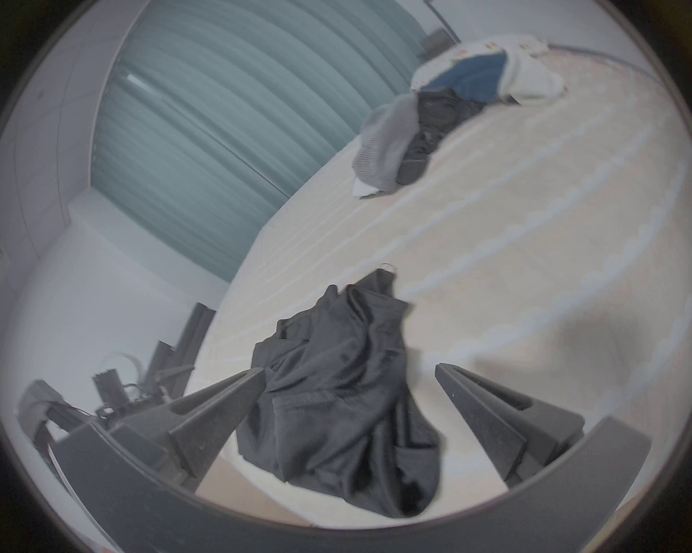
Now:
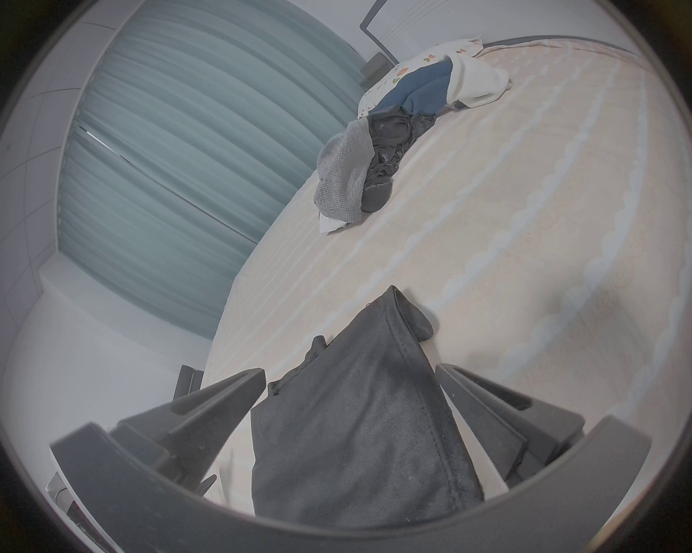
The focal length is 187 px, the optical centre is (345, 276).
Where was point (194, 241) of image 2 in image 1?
[227, 187]
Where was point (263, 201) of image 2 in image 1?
[301, 157]
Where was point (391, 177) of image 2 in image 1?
[429, 155]
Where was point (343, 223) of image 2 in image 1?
[375, 190]
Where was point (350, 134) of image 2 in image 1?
[397, 107]
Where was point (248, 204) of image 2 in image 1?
[286, 158]
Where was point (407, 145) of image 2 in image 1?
[451, 127]
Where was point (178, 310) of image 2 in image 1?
[202, 251]
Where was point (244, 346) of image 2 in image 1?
[261, 290]
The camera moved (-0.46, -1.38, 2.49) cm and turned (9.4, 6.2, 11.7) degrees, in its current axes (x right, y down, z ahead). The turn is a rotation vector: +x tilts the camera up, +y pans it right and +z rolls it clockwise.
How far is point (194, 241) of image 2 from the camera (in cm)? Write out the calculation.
Same point in image 1: (227, 187)
Lens distortion: too large to triangulate
Depth ~ 135.7 cm
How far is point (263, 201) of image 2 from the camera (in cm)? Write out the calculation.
Same point in image 1: (301, 157)
Lens distortion: too large to triangulate
Depth ~ 134.7 cm
